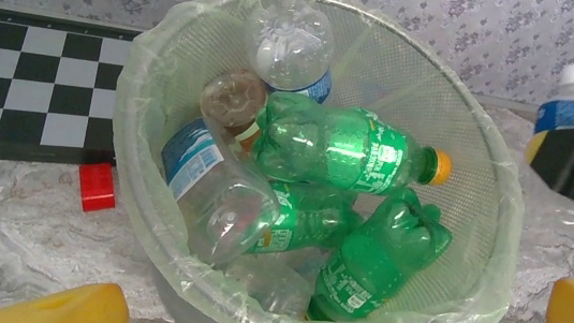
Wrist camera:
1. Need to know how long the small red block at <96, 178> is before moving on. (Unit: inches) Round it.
2 in.
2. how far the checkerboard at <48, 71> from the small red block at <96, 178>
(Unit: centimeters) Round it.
14 cm.
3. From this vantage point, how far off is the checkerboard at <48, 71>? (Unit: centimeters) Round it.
48 cm.
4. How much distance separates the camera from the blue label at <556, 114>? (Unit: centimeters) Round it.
39 cm.
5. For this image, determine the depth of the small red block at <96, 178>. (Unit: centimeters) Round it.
46 cm.
